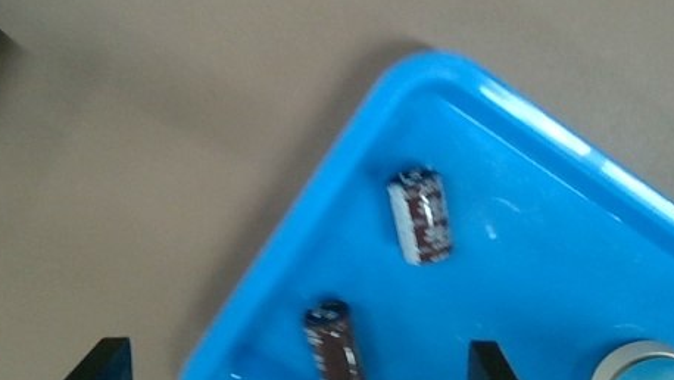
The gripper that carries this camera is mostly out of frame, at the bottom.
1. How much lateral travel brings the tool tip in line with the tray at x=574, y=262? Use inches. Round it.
6 in to the right.
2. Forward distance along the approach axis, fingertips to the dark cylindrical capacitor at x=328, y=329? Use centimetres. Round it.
15 cm.
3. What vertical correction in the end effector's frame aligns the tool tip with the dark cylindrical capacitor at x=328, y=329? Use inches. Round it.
2 in down.
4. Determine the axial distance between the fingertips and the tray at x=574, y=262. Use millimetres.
178 mm.
